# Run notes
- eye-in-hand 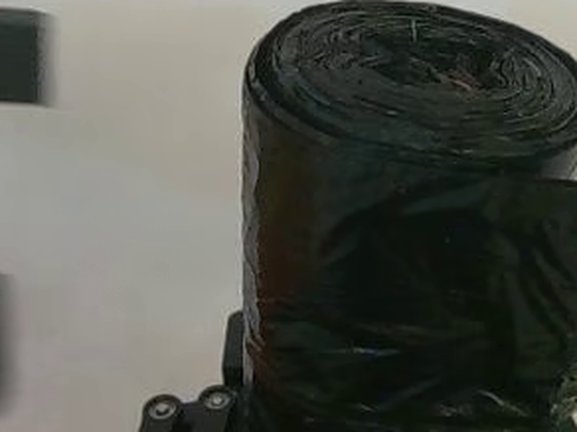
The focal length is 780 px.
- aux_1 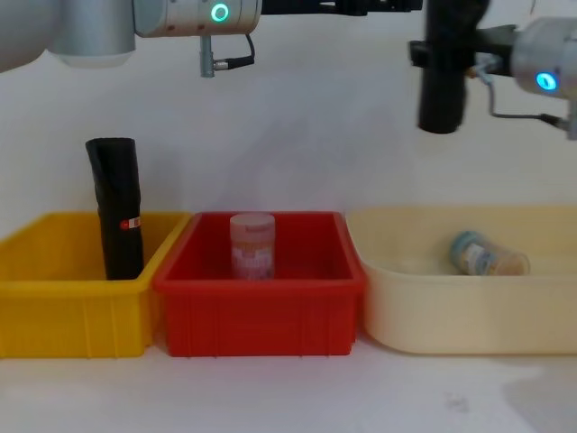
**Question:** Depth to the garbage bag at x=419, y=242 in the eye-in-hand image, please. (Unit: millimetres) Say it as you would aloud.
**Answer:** eighty-four millimetres

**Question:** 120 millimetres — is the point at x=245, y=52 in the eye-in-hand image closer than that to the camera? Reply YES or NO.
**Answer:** NO

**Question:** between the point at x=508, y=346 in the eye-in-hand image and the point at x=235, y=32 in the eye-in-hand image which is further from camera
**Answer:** the point at x=235, y=32 in the eye-in-hand image

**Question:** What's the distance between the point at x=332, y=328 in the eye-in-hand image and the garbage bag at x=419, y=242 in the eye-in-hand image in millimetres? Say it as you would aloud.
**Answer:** eighteen millimetres

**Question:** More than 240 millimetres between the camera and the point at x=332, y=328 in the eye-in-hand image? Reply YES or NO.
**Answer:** NO

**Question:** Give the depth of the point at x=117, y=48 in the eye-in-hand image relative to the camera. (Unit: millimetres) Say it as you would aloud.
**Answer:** two hundred sixty-two millimetres

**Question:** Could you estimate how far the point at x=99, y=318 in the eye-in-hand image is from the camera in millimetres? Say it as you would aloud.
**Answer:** three hundred ten millimetres

